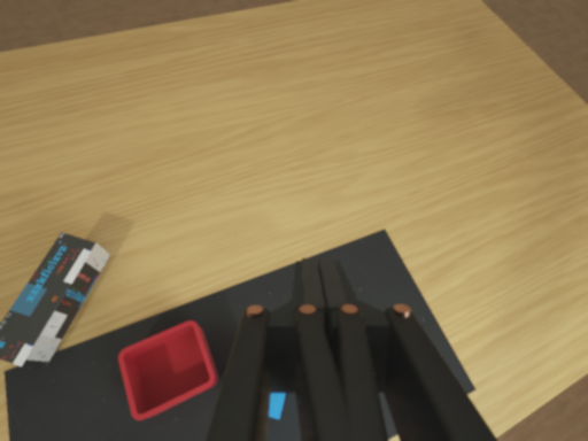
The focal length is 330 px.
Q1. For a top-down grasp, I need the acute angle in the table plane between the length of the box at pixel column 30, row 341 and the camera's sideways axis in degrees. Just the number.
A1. 74

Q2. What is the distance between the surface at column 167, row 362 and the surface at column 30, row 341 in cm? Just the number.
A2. 16.2

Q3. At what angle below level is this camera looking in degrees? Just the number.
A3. 64

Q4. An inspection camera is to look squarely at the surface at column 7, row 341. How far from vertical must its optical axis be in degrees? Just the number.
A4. 0

